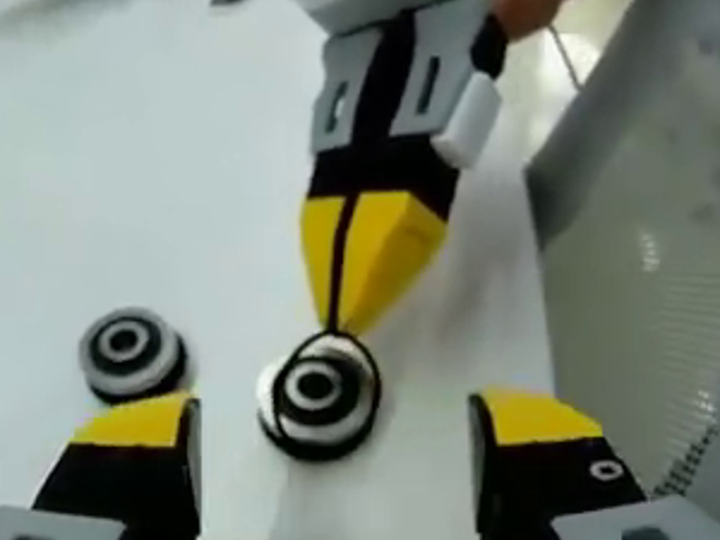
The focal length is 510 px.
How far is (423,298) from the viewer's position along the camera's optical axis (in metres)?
0.238

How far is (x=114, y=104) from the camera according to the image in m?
0.372

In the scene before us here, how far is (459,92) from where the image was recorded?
16.3 centimetres

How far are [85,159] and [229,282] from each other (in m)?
0.167

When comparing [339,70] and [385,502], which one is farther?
[339,70]

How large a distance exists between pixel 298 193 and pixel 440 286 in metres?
0.103

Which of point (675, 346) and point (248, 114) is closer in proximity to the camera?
point (675, 346)

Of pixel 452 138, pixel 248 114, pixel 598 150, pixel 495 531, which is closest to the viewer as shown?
pixel 495 531

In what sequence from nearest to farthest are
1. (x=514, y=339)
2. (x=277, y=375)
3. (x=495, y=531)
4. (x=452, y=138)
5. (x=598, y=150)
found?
1. (x=495, y=531)
2. (x=452, y=138)
3. (x=277, y=375)
4. (x=514, y=339)
5. (x=598, y=150)

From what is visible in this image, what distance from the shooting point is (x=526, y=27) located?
224 mm

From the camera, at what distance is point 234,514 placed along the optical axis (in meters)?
0.162

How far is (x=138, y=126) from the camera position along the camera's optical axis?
34.6 cm

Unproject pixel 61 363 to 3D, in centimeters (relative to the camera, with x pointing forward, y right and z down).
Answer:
(19.9, -13.1, 4.8)

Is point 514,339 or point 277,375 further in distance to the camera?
point 514,339

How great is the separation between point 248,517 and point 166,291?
119 mm

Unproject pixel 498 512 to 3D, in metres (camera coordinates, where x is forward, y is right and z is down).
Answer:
(0.081, 0.024, 0.044)

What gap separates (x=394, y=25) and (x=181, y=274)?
155 millimetres

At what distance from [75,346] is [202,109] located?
229 mm

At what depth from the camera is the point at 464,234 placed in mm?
271

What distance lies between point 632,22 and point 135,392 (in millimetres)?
315

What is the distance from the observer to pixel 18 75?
1.402 feet

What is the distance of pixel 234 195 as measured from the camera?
289mm

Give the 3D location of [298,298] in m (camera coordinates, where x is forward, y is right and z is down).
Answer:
(0.236, -0.028, 0.014)
